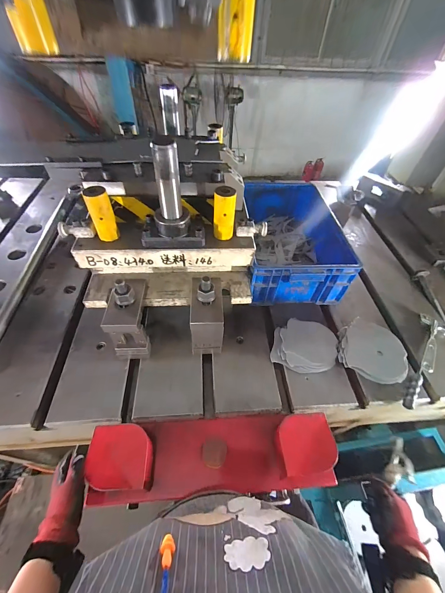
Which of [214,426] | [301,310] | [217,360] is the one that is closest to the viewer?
[214,426]

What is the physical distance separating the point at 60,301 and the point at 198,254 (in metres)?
0.49

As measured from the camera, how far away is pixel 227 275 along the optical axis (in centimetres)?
75.2

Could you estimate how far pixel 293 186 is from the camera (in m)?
1.00

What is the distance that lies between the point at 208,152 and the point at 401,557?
0.94 meters

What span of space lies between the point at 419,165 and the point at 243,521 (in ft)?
6.03

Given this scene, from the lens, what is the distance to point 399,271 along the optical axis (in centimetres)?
98.0

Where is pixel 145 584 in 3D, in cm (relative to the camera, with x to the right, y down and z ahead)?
(-6.5, 24.6, 21.3)

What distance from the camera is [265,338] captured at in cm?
76.4

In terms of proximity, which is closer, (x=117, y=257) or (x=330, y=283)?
(x=117, y=257)

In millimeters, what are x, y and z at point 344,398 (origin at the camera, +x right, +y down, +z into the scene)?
(322, 270, 659)

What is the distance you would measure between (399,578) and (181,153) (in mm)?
1072

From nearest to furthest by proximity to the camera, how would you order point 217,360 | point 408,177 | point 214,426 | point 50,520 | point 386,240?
point 50,520, point 214,426, point 217,360, point 386,240, point 408,177

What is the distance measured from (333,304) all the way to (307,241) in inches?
10.53

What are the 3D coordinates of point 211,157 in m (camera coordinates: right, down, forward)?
(-0.033, -0.396, 0.711)

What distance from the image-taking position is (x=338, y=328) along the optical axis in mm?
791

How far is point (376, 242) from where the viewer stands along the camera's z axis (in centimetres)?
108.8

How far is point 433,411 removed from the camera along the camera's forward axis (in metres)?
0.77

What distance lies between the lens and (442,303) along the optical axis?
0.89m

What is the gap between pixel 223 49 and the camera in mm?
386

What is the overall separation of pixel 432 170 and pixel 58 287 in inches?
75.69

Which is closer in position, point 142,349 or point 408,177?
point 142,349

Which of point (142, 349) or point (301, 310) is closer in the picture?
point (142, 349)
